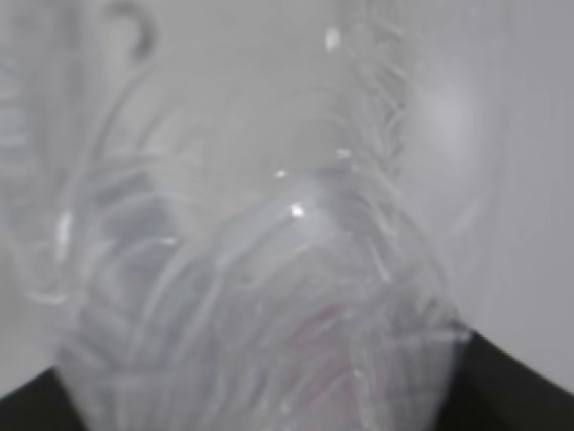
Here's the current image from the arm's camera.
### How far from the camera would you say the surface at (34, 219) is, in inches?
About 8.9 inches

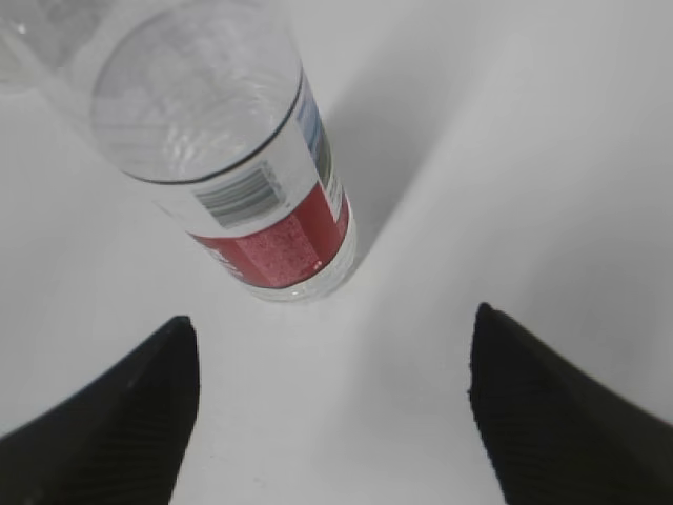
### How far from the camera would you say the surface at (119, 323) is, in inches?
About 10.6 inches

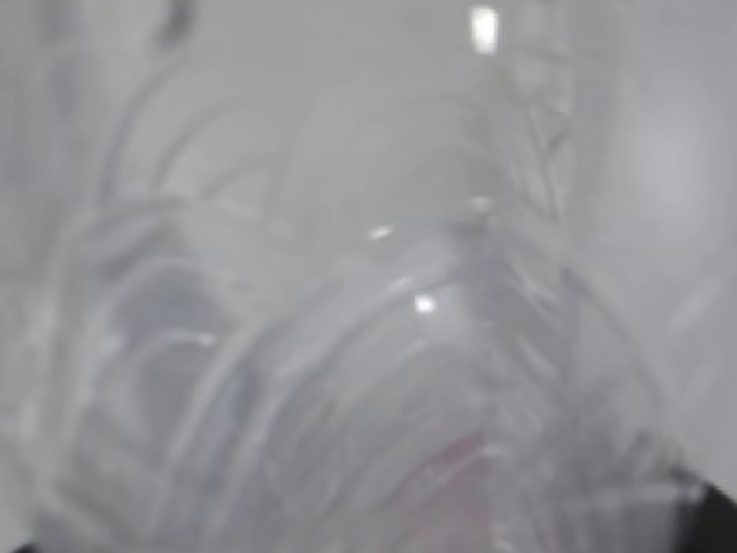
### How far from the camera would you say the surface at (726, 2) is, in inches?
About 11.6 inches

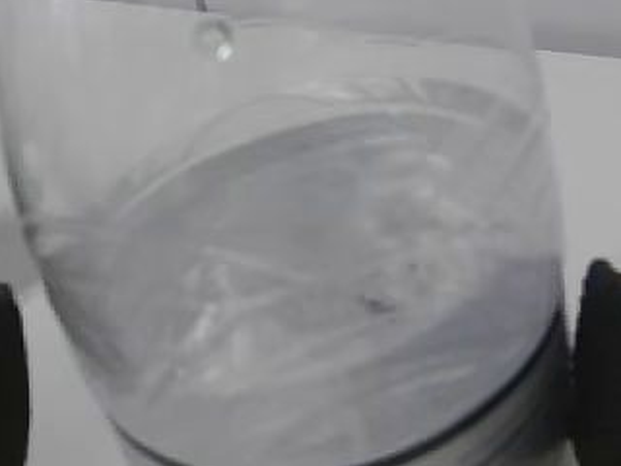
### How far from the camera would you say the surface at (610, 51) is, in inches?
About 17.1 inches

